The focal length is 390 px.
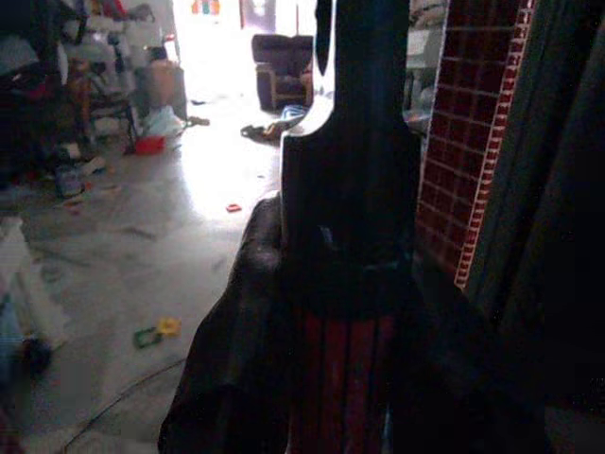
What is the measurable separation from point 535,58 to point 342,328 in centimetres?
69.1

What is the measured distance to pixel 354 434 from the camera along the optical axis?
77mm

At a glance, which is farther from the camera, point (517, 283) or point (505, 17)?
point (517, 283)

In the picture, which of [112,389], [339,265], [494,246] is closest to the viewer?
[339,265]

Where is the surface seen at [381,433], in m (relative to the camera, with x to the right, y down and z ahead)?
(0.016, 0.043, 0.080)

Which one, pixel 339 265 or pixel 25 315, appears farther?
pixel 25 315

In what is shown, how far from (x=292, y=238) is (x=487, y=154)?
0.680 metres

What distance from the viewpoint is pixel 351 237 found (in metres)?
0.062

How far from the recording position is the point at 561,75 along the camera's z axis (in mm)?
607

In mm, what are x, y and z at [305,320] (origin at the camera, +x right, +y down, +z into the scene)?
(0, 17, 69)

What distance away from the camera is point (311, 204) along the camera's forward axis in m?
0.063

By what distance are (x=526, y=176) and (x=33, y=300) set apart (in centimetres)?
119.0

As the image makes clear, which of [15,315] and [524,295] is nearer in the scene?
[524,295]

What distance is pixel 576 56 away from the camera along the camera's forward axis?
595mm

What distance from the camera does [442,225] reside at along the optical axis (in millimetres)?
784

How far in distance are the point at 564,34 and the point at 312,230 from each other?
703 mm

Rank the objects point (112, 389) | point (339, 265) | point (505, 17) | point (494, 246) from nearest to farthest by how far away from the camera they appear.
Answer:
point (339, 265)
point (505, 17)
point (494, 246)
point (112, 389)

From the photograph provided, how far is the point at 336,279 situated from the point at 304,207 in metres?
0.013

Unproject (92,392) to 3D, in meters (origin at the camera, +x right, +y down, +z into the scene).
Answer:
(-0.541, 0.422, 0.970)

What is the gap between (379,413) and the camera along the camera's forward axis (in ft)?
0.251

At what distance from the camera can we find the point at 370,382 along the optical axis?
7.2 centimetres

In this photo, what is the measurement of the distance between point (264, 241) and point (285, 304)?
1.5 cm

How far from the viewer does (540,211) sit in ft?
2.346
